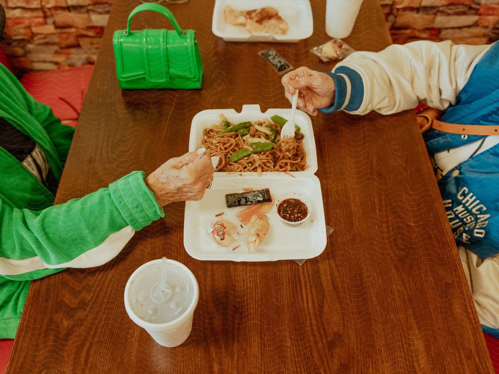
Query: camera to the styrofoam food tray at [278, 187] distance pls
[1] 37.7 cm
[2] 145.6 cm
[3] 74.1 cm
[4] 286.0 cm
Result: 3
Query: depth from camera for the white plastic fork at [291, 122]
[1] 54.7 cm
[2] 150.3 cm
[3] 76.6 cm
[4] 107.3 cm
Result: 3
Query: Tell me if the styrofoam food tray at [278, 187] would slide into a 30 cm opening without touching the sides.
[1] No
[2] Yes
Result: 2
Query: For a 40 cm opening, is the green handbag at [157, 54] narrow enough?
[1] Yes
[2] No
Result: 1
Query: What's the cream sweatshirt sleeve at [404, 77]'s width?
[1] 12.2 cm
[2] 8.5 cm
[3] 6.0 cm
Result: 1
